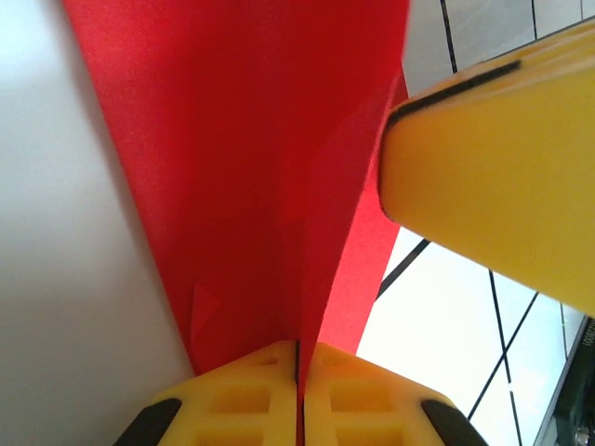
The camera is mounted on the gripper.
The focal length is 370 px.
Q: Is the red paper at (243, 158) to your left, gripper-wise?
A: Yes.
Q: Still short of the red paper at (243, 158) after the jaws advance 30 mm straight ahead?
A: No.
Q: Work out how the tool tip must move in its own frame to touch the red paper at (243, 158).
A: 13 mm left, then 49 mm up, then 12 mm forward.
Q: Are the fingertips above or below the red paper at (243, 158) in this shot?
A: Below.
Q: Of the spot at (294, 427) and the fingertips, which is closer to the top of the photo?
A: The fingertips.
